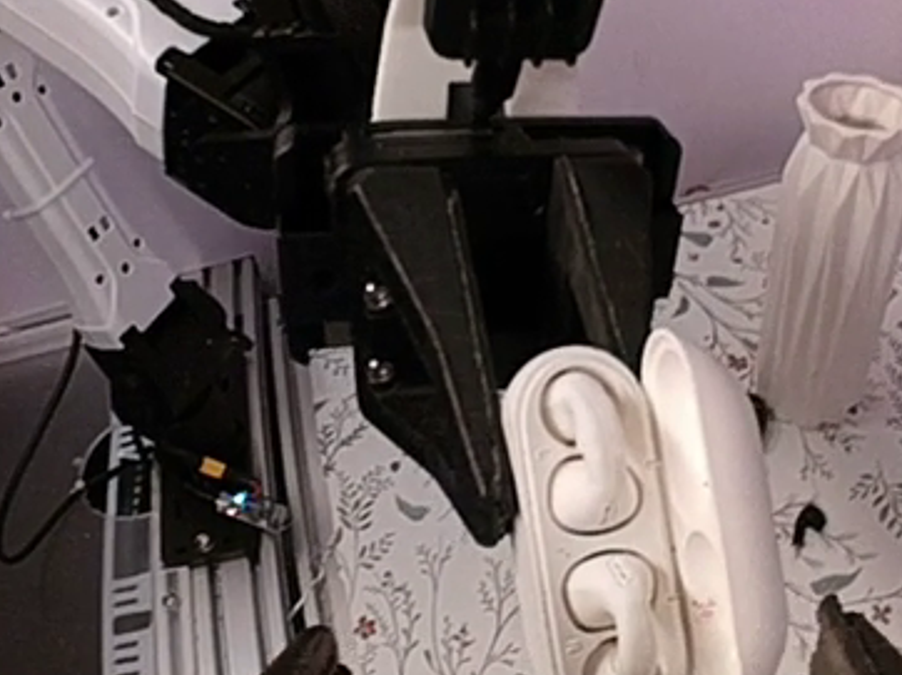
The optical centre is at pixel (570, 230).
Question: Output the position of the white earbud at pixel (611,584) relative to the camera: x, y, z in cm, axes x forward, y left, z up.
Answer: [12.3, -0.7, -5.5]

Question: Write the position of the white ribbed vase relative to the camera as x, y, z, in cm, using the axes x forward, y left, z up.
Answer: [45.0, -15.2, 2.5]

